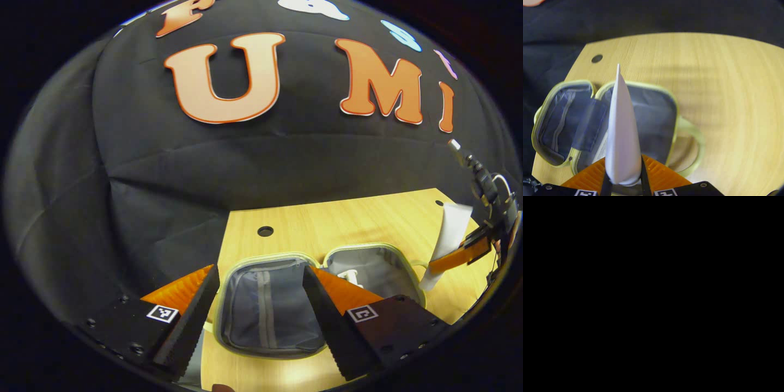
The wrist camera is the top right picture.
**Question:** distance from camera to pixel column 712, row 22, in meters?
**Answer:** 0.390 m

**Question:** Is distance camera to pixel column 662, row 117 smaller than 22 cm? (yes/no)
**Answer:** no

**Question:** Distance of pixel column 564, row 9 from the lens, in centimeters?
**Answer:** 29.8 cm

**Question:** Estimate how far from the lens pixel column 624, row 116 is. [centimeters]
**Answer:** 11.0 cm

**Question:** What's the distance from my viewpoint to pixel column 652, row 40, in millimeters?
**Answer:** 517 mm

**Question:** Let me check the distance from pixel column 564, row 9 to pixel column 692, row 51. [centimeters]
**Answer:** 51.6 cm

